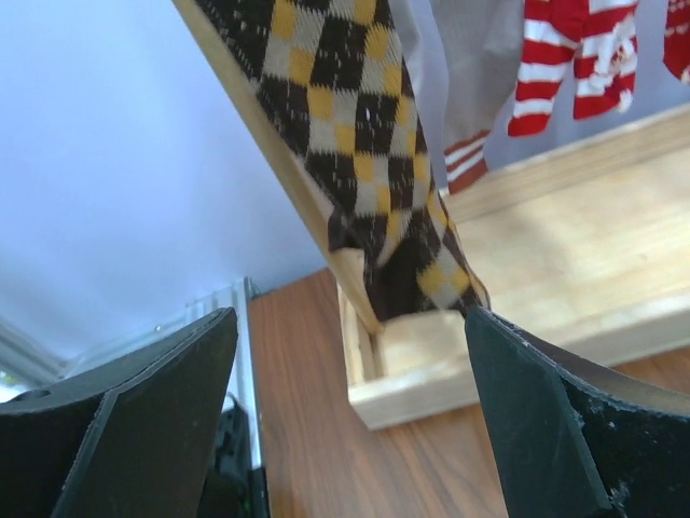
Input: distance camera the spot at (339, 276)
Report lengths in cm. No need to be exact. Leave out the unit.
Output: 37
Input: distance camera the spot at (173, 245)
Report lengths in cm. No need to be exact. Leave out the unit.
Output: 53
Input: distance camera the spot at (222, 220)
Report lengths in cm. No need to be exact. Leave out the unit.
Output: 52
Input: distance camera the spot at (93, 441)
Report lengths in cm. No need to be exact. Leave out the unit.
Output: 7
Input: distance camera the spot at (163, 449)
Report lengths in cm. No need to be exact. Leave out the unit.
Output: 9
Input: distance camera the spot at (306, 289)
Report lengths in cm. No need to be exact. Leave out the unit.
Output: 54
